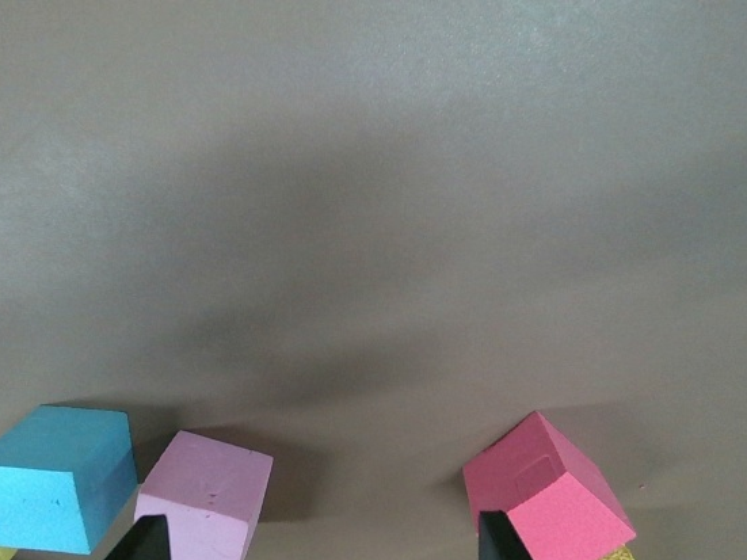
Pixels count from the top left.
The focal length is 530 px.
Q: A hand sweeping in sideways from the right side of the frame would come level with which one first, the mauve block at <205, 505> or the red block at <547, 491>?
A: the red block
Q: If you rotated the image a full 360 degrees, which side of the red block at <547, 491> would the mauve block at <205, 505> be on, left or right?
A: left
